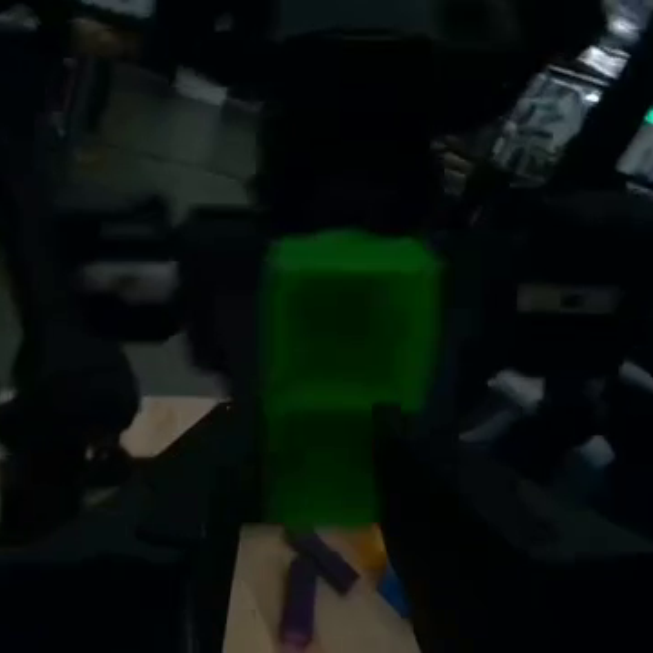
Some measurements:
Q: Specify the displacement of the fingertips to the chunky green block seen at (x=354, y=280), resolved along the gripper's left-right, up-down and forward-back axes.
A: 0.6 cm to the right, 2.9 cm up, 0.1 cm forward
